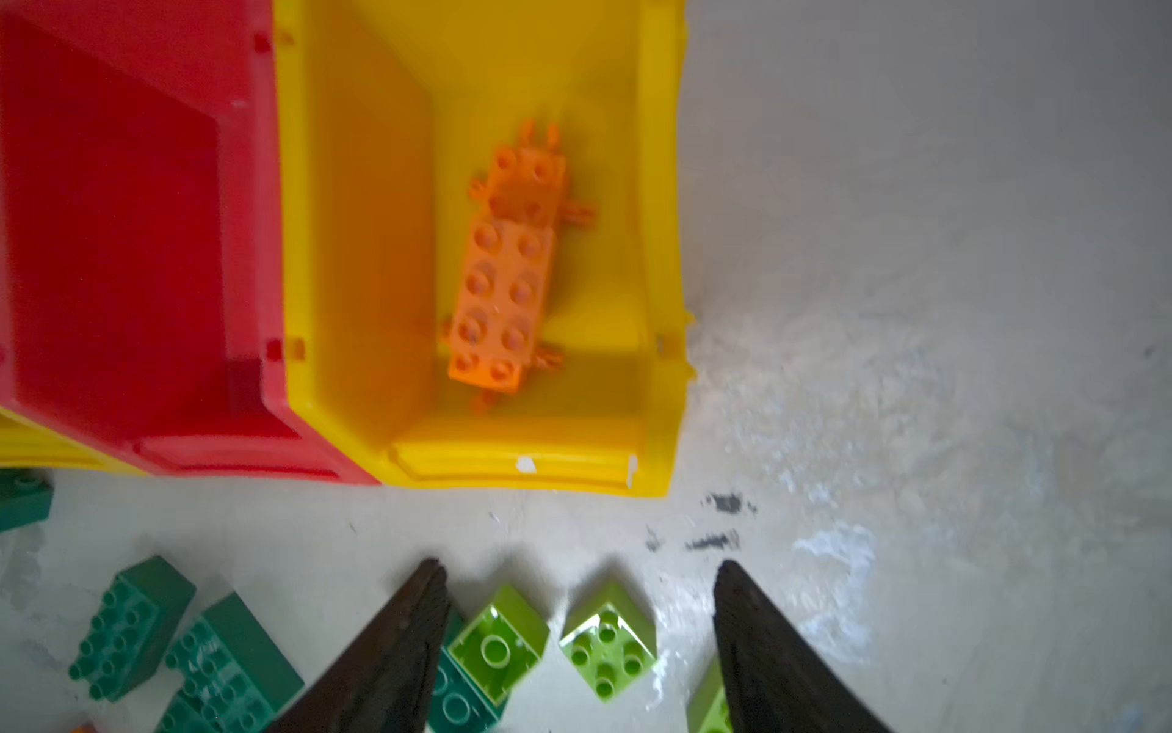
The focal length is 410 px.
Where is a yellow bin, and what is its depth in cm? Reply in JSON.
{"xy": [409, 85], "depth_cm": 17.5}
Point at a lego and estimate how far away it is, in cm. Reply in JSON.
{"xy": [148, 597], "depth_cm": 21.9}
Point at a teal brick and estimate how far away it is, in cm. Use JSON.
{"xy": [242, 680], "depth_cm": 21.1}
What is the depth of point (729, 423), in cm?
18.6
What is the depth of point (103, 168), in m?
0.17
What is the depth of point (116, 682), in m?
0.22
